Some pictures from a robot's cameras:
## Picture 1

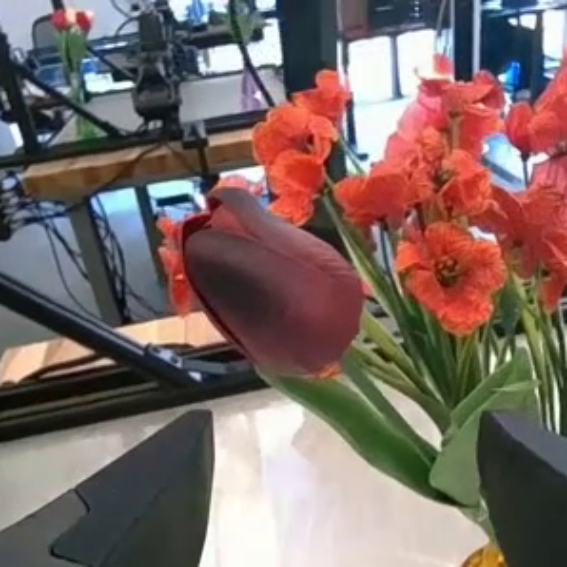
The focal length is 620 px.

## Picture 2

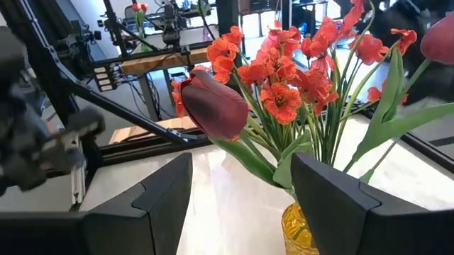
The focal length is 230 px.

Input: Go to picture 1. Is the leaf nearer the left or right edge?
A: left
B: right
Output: B: right
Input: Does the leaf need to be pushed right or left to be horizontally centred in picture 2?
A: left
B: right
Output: A: left
